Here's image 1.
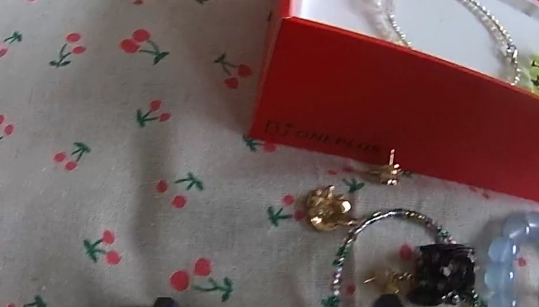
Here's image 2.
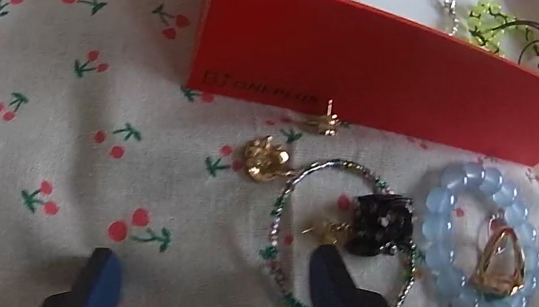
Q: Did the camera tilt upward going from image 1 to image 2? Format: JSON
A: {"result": "no"}
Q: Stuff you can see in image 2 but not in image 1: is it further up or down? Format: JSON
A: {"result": "down"}
